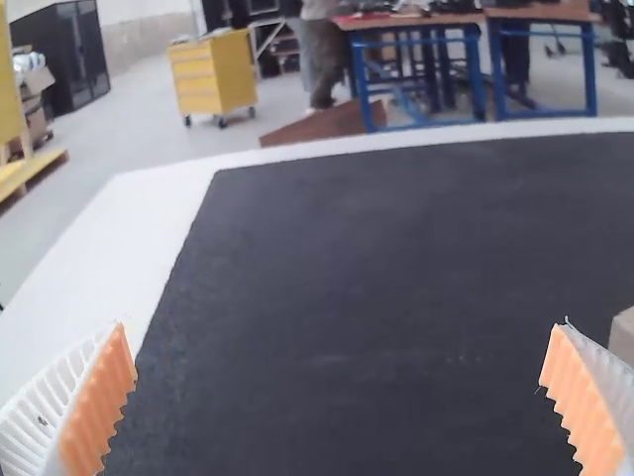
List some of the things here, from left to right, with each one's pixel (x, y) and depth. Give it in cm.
1. yellow wooden pallet: [14, 177], 419.3 cm
2. cardboard box: [36, 82], 528.9 cm
3. cardboard box: [36, 118], 539.5 cm
4. black cabinet: [68, 35], 636.2 cm
5. yellow tool cabinet: [213, 74], 459.9 cm
6. brown wooden board: [346, 119], 325.1 cm
7. brown wooden board: [395, 21], 276.3 cm
8. blue metal workbench: [438, 51], 425.3 cm
9. blue metal workbench: [511, 101], 393.2 cm

